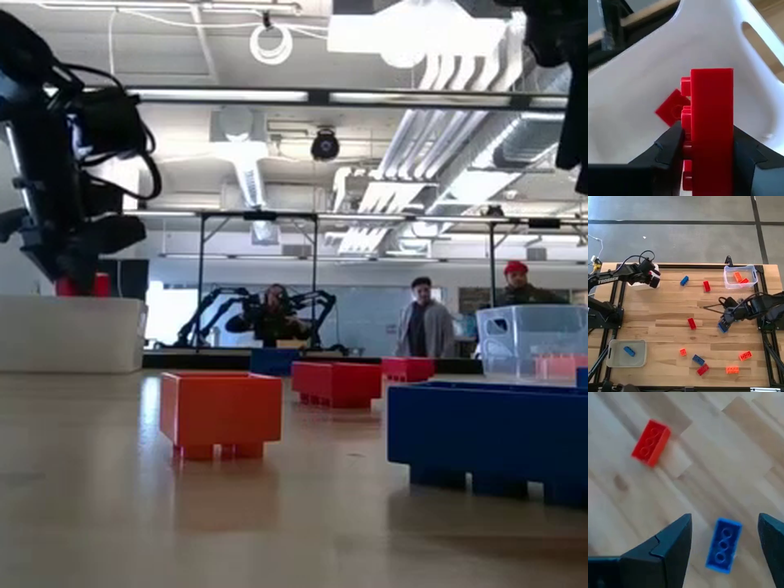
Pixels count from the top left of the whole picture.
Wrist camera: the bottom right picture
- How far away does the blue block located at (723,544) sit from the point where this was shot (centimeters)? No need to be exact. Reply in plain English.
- The distance between the lens and the blue block located at (723,544) is 23 centimeters.
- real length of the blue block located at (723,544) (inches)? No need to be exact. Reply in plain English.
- The overall length of the blue block located at (723,544) works out to 3 inches.
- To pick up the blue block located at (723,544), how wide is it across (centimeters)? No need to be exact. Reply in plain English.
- The width of the blue block located at (723,544) is 3 centimeters.
